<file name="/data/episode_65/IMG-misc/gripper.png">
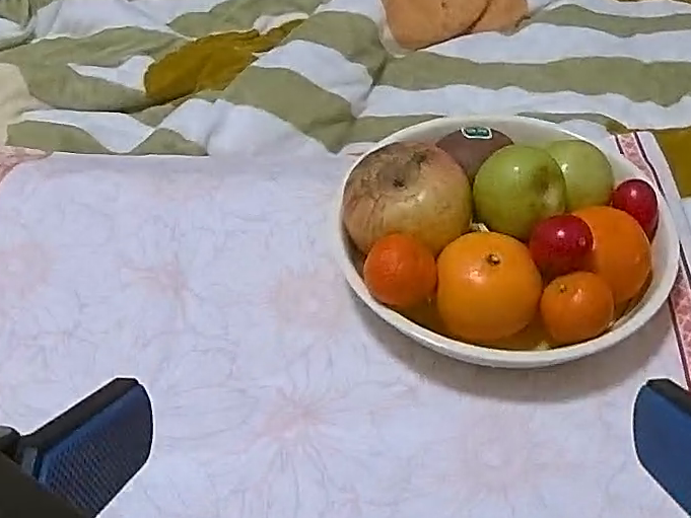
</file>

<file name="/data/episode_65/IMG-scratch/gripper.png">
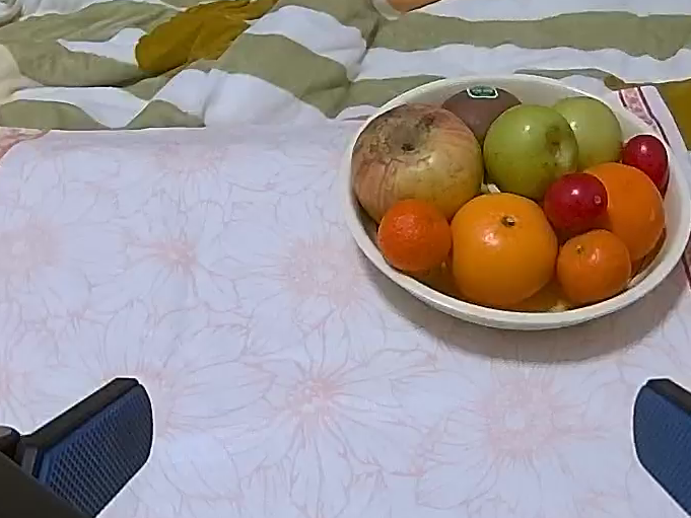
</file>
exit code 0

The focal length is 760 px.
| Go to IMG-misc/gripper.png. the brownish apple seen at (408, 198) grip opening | 6.9cm. |
